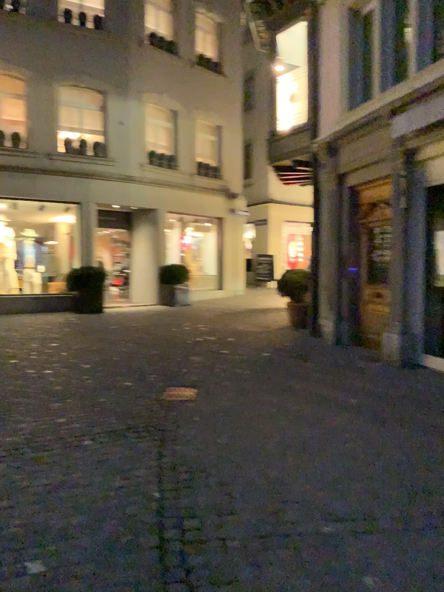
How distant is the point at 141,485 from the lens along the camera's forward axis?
2.90m

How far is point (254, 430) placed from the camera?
384cm

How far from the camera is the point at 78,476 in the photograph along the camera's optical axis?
118 inches

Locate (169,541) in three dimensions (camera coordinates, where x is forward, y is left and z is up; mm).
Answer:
(2338, 249, -1198)

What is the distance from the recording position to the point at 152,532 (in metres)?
2.41

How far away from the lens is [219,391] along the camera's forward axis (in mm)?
4984

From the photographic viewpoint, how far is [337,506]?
2631 millimetres

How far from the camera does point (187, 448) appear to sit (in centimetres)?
347

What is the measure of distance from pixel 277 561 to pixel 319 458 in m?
1.20

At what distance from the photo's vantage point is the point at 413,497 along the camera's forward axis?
271 centimetres

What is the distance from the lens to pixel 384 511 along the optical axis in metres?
2.57

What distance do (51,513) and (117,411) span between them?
173 cm

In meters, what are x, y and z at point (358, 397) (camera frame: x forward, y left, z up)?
(4.59, -1.28, -1.01)

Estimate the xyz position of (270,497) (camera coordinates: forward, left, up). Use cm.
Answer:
(276, -28, -117)

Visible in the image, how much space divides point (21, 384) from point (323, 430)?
307cm
